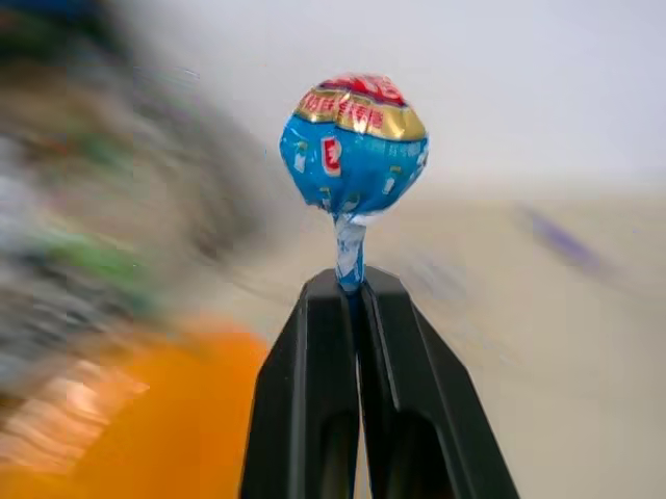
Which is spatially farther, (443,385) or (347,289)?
(347,289)

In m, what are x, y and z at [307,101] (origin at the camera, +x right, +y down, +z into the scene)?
(-0.004, -0.032, 0.089)

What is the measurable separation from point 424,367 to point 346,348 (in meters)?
0.013

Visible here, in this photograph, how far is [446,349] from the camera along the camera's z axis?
0.225ft

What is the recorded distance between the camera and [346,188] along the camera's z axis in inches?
3.26

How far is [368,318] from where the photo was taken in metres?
0.076

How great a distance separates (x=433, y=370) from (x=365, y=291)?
2.4 cm

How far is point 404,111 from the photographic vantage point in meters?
0.086

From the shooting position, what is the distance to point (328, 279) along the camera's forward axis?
0.296 ft

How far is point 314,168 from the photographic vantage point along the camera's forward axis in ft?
0.275

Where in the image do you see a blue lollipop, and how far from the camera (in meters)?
(354,140), 0.082 meters

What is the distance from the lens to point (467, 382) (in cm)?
6.4

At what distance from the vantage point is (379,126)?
8.3 cm

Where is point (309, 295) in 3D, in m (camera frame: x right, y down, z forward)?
(-0.003, 0.009, 0.082)
